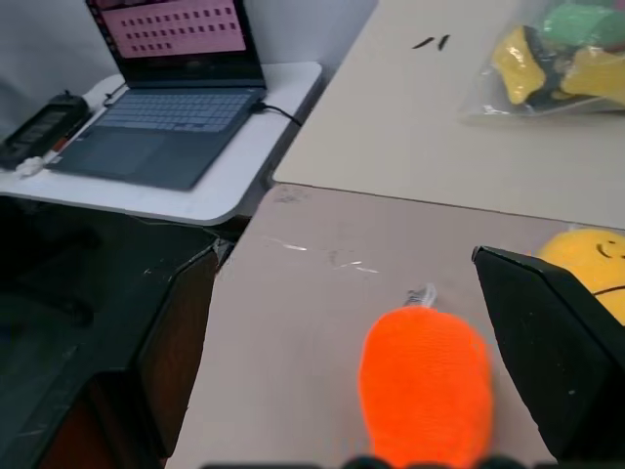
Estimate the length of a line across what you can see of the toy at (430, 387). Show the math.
Real size ≈ 6.5 cm
Endpoints: (359, 387), (490, 387)
Size in the image = 490 − 359 = 131 px
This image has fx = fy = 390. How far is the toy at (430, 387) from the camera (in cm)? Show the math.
Distance from the camera = focal length × real size / size in the image = 390 × 6.5 / 131 = 19.4 cm
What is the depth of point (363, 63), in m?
0.481
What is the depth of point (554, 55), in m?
0.316
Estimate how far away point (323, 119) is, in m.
0.428
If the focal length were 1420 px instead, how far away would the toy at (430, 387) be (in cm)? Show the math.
Distance from the camera = focal length × real size / size in the image = 1420 × 6.5 / 131 = 70.5 cm
